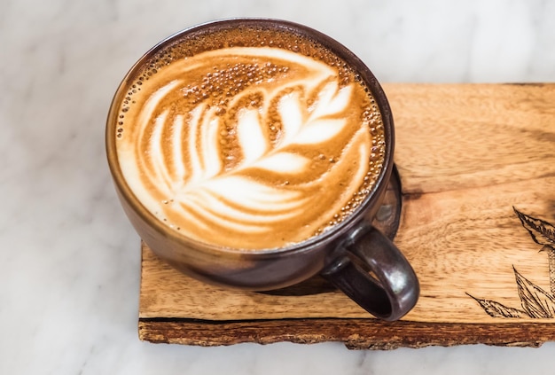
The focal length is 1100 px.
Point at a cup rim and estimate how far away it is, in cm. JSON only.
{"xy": [264, 251], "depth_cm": 38.2}
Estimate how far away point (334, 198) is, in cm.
40.1
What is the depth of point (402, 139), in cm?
46.8
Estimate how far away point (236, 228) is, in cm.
39.3
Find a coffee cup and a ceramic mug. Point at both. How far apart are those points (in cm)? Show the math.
Coffee cup: at (260, 162), depth ≈ 40.8 cm
Ceramic mug: at (298, 261), depth ≈ 38.6 cm
Offset in the image plane ≈ 3.8 cm
Depth offset = 40.8 − 38.6 = 2.2 cm
Straight-line distance = √(offset in the image plane² + depth offset²) = √(3.8² + 2.2²) = 4.4 cm
